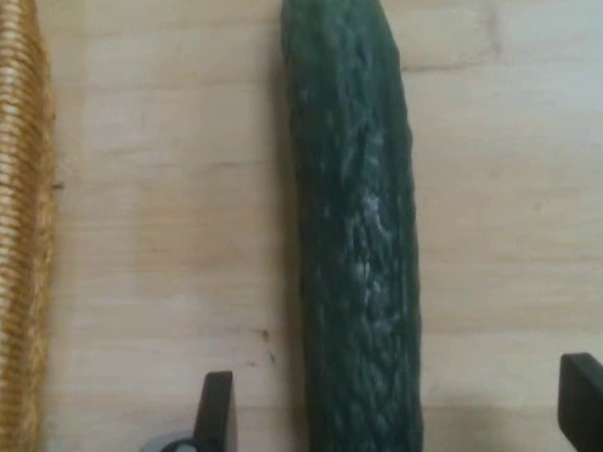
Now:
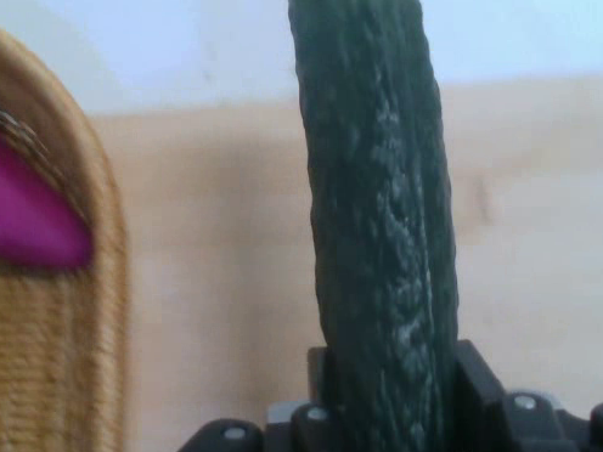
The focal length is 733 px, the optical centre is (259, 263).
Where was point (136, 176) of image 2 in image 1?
[77, 3]
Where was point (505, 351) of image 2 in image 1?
[511, 211]
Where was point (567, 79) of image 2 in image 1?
out of view
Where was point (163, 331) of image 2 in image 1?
[107, 187]
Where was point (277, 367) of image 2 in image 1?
[239, 230]
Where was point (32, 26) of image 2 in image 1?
out of view
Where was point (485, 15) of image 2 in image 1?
out of view
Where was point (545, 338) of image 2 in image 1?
[561, 195]
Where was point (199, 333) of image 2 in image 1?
[149, 190]
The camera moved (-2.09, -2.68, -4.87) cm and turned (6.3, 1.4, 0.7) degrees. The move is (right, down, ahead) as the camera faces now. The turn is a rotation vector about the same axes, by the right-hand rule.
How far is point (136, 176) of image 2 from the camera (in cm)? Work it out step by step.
Same point in image 1: (77, 3)
Lens distortion: small
With the camera's turn undone = (77, 3) rotated by (-6.3, -1.4, -0.7) degrees = (61, 92)
Shift in y = 92 - 176 = -84 px
Pixels from centre = 92 - 263 = -171 px
Depth = (focal length * move down - pixels from centre * move ahead) / shift = (733 * (-2.68) - (-171) * (-4.87)) / (-84) = (-1964.44 - 832.77) / (-84) = -2797.21 / (-84) = 33.3 cm
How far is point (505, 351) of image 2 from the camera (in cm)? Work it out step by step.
Same point in image 1: (511, 211)
Lens distortion: small
With the camera's turn undone = (511, 211) rotated by (-6.3, -1.4, -0.7) degrees = (490, 289)
Shift in y = 289 - 351 = -62 px
Pixels from centre = 289 - 263 = 26 px
Depth = (focal length * move down - pixels from centre * move ahead) / shift = (733 * (-2.68) - 26 * (-4.87)) / (-62) = (-1964.44 - (-126.62)) / (-62) = -1837.82 / (-62) = 29.6 cm
